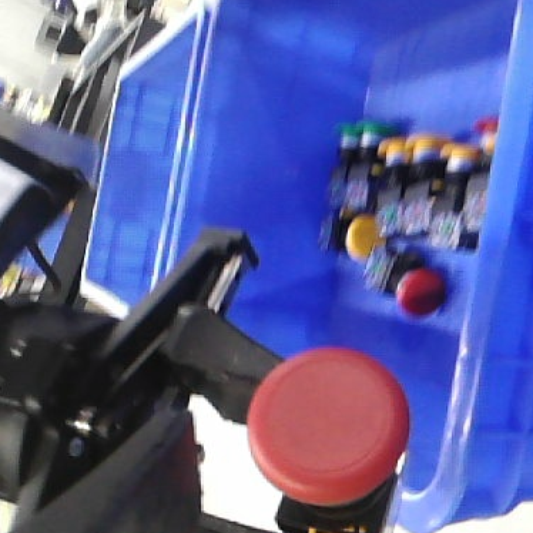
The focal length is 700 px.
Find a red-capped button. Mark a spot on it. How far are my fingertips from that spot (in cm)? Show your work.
Where the fingertips would meet: pixel (373, 455), depth ≈ 11.7 cm
Red-capped button: pixel (327, 422), depth ≈ 17.2 cm
Ahead = object depth - fingertip depth = 17.2 - 11.7 = 5.5 cm
Right of the fingertips ≈ -1.1 cm
Down from the fingertips ≈ 0.7 cm
Distance = √(ahead² + right² + down²) = √(5.5² + (-1.1)² + 0.7²) = 5.7 cm
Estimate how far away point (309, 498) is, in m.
0.163
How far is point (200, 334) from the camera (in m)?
0.226
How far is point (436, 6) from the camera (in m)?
0.561
